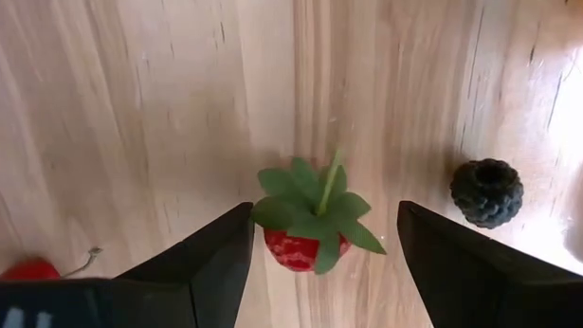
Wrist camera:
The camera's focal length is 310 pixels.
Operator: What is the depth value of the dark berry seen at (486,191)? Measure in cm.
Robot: 10.2 cm from the camera.
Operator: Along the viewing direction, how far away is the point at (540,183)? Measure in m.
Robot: Depth: 0.124 m.
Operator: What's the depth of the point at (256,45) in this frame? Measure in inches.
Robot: Looks like 3.9 in.
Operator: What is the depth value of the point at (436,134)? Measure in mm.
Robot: Around 113 mm.
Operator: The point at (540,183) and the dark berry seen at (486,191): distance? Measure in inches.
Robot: About 1.7 in apart.
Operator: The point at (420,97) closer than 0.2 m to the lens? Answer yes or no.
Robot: Yes
